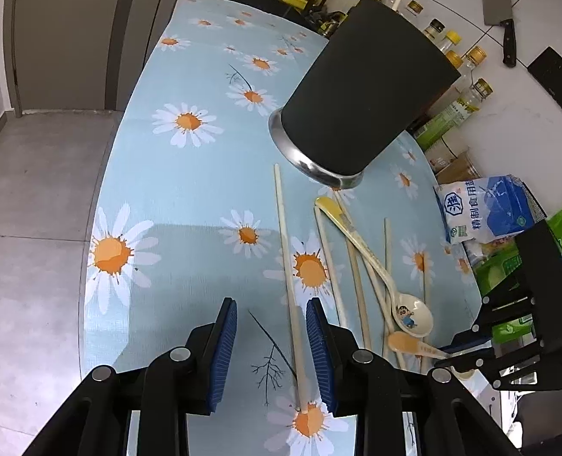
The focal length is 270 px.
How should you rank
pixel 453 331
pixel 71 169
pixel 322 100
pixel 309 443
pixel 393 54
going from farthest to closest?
pixel 71 169 > pixel 453 331 > pixel 322 100 > pixel 393 54 > pixel 309 443

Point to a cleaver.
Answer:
(496,0)

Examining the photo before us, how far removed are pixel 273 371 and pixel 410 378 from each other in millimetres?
95

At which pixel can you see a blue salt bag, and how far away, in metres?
[483, 211], 0.333 metres

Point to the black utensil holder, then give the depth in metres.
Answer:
[362, 90], 0.180 metres

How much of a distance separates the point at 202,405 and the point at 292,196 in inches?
7.07

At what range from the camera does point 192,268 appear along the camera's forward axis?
15.1 centimetres

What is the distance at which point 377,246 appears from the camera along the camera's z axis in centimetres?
24.4

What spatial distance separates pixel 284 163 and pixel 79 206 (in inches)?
43.79

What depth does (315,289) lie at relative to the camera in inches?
7.32

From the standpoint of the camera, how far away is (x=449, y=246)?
0.33 metres

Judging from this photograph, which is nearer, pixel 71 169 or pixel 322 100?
pixel 322 100

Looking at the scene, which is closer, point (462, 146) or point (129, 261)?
point (129, 261)

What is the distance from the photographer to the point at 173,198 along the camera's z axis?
6.59 inches

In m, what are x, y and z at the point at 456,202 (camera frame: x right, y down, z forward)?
(0.273, -0.043, 0.349)

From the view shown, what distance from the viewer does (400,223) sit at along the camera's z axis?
285 millimetres

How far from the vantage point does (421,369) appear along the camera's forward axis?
0.638ft

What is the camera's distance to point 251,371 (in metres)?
0.14

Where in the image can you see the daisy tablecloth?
[186,194]

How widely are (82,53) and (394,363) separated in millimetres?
1549

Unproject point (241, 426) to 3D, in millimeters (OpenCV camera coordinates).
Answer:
(-21, 110, 116)
